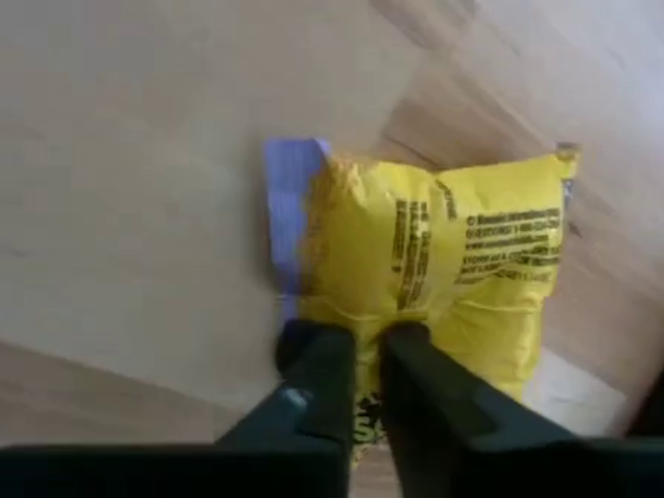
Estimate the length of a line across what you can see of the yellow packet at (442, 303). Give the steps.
Real size ≈ 5.4 cm
Endpoints: (298, 307), (542, 301)
Apparent size = √((542 − 298)² + (307 − 301)²) = 244 px
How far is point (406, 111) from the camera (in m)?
0.105
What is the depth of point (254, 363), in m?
0.106
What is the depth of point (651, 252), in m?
0.151
